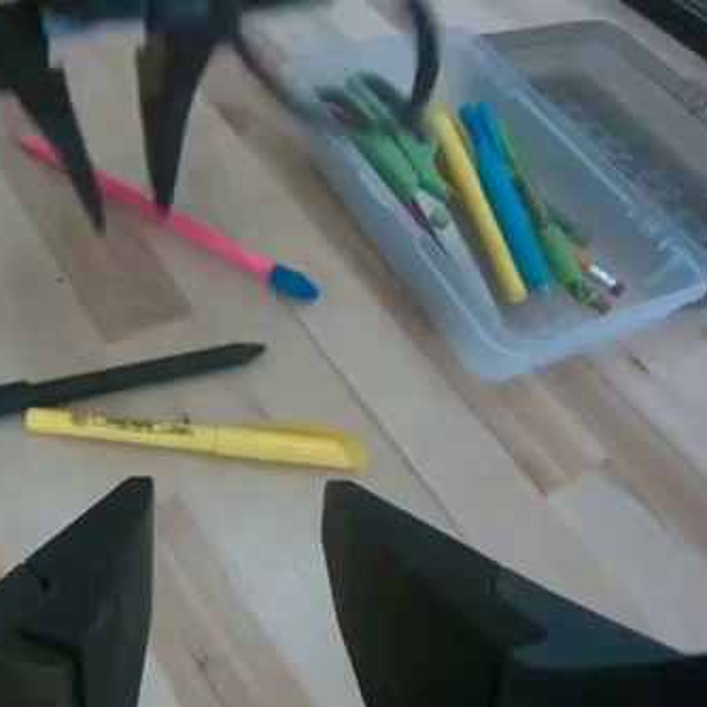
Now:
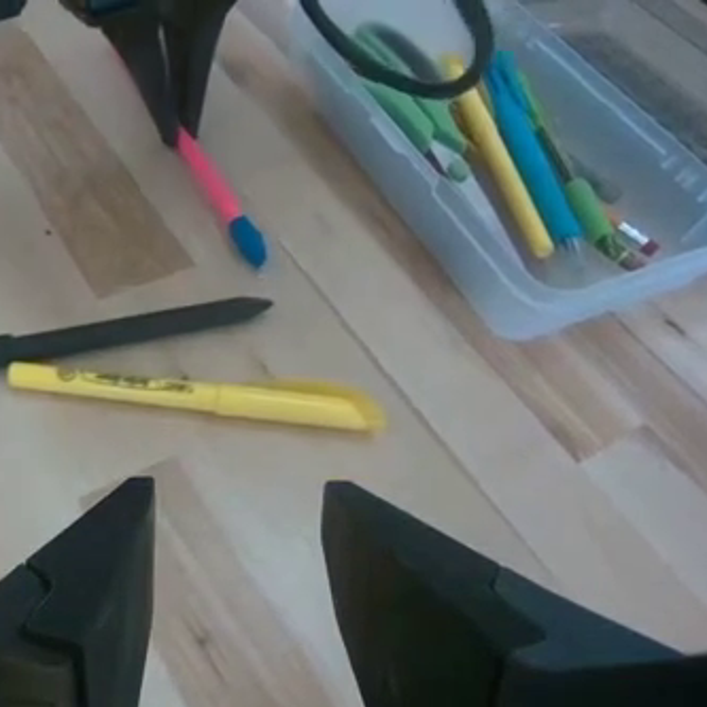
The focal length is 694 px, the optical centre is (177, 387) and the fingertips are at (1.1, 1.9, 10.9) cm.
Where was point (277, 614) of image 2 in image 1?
[270, 641]
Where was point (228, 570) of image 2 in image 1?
[225, 597]
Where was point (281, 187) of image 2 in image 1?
[278, 235]
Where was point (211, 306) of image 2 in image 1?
[210, 352]
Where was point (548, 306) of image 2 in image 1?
[518, 354]
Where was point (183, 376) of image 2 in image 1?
[184, 419]
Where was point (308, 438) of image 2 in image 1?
[299, 477]
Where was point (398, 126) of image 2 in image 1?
[382, 179]
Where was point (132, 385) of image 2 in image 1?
[139, 428]
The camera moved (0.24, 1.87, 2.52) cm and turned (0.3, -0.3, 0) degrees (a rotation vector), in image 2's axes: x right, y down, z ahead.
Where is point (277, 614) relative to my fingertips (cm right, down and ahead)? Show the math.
In image 1: (270, 641)
Lens distortion: small
Corrected for the turn = (270, 641) rotated by (-0.3, 0.3, 0) degrees = (274, 645)
Parallax in y = 645 - 614 = 31 px
Pixels from centre = 645 - 387 = 258 px
Depth = (focal length * move down - pixels from centre * move ahead) / parallax = (694 * 1.87 - 258 * 2.52) / 31 = (1297.78 - 650.16) / 31 = 647.62 / 31 = 20.9 cm
Right of the camera = (x - centre x) * depth / focal length = (277 - 177) * 20.9 / 694 = 3.0 cm
Down from the camera = (y - centre y) * depth / focal length = (614 - 387) * 20.9 / 694 = 6.8 cm
Offset = (right, down, depth) - fingertips = (3.0, 6.8, 20.9) - (1.1, 1.9, 10.9) = (1.9, 4.9, 10.0) cm
Between the fingers? no
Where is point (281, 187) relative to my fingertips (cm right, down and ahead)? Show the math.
In image 1: (278, 235)
Lens distortion: small
Corrected for the turn = (278, 235) rotated by (-0.3, 0.3, 0) degrees = (282, 239)
Parallax in y = 239 - 187 = 52 px
Pixels from centre = 239 - 387 = -148 px
Depth = (focal length * move down - pixels from centre * move ahead) / parallax = (694 * 1.87 - (-148) * 2.52) / 52 = (1297.78 - (-372.96)) / 52 = 1670.74 / 52 = 32.1 cm
Right of the camera = (x - centre x) * depth / focal length = (281 - 177) * 32.1 / 694 = 4.8 cm
Down from the camera = (y - centre y) * depth / focal length = (187 - 387) * 32.1 / 694 = -9.3 cm
Offset = (right, down, depth) - fingertips = (4.8, -9.3, 32.1) - (1.1, 1.9, 10.9) = (3.7, -11.2, 21.2) cm
Between the fingers? no
